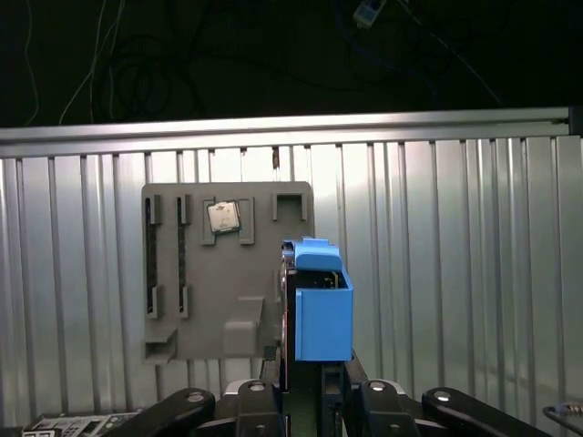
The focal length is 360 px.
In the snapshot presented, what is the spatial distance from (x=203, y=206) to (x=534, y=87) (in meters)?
1.39

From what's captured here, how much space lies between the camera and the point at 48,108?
4.113ft

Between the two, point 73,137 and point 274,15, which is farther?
point 274,15

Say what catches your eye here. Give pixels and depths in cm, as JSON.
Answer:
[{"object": "blue-railed metal disk", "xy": [323, 314], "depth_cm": 11.9}]

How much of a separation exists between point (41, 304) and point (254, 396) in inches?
17.98

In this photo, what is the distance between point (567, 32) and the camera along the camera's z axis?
1.31 meters

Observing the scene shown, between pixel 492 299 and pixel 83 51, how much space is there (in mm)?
1450

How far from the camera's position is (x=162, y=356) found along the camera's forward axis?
413 mm

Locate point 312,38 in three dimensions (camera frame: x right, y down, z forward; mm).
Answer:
(75, -647, 1254)

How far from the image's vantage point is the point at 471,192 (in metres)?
0.46

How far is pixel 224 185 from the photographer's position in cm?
44.2

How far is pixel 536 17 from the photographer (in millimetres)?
1298

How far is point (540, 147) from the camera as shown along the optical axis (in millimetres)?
461

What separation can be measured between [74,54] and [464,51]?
1385mm

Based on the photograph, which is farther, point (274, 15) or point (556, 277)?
point (274, 15)

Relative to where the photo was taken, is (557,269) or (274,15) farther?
(274,15)

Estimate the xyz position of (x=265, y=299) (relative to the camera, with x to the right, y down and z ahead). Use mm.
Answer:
(-32, 95, 446)

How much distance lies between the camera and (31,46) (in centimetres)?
125.4
